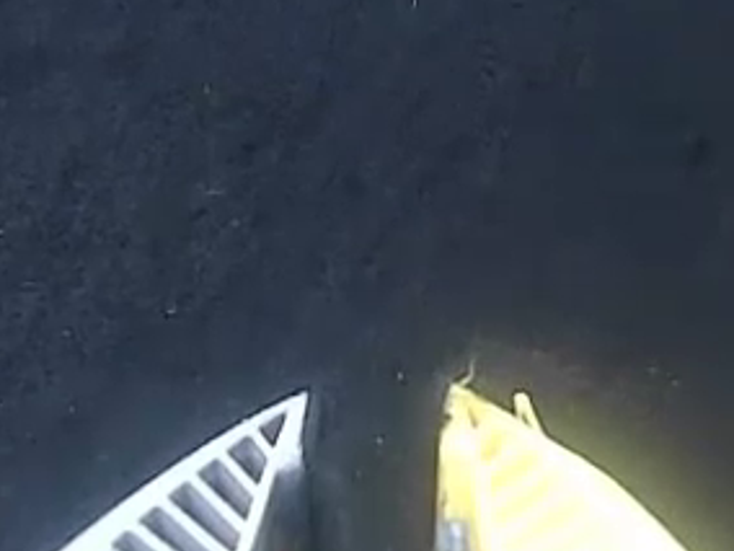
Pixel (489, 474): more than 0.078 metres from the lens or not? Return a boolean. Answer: True
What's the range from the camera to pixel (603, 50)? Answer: It's about 25.0 centimetres away.
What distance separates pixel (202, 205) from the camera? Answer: Its depth is about 22.6 centimetres.
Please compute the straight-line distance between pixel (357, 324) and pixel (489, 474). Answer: That's roughly 9.1 centimetres.
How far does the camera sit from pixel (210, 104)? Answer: Close to 23.7 centimetres.
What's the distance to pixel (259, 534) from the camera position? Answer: Around 11.7 centimetres.
